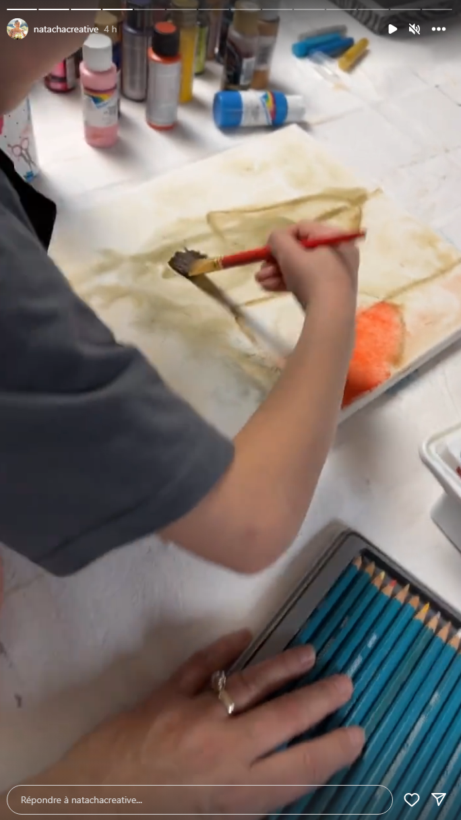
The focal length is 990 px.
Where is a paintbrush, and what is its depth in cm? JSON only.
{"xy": [250, 257], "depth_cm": 63.9}
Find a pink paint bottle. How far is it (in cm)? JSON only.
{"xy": [99, 91], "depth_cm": 75.5}
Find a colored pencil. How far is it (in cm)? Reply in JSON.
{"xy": [396, 720], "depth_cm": 52.0}
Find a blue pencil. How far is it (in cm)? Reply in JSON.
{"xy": [376, 650], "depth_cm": 53.5}
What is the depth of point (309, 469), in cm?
53.0
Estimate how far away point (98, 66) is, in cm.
73.9
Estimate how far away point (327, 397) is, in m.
0.55
